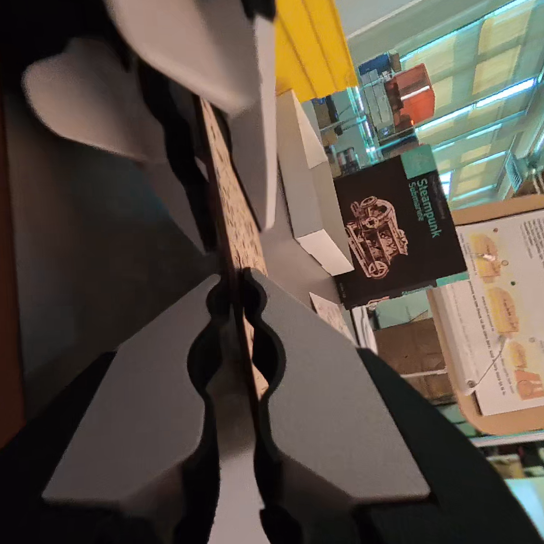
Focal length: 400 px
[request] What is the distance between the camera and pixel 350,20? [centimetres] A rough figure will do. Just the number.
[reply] 327
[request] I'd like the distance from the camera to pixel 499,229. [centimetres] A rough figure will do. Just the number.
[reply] 65
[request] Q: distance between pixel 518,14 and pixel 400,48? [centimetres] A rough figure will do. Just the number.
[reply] 124
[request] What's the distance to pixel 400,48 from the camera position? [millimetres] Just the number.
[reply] 3923
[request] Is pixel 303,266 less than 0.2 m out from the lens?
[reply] No.
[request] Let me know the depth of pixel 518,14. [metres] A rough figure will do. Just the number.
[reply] 4.19
